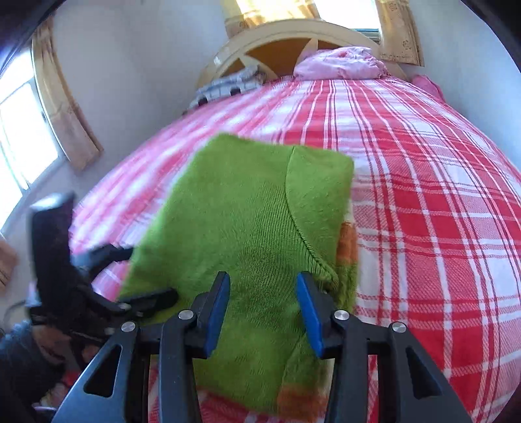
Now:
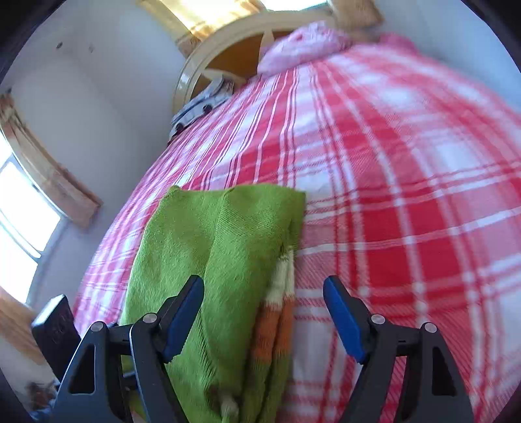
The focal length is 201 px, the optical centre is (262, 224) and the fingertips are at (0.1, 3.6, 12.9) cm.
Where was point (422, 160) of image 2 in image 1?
[437, 170]
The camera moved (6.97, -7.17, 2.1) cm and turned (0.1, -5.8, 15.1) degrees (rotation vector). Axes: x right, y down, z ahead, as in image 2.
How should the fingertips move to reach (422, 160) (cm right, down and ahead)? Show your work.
In image 1: (437, 170)
Lens distortion: too large to triangulate
Depth by eye ~ 14.4 cm
Right of the camera ~ 15.9 cm
Down from the camera ~ -6.3 cm
Offset = (right, down, depth) - fingertips = (15.9, -6.3, 14.4) - (0.1, 3.6, 12.9) = (15.8, -9.9, 1.5) cm
Would closing now pinch that exact spot? no
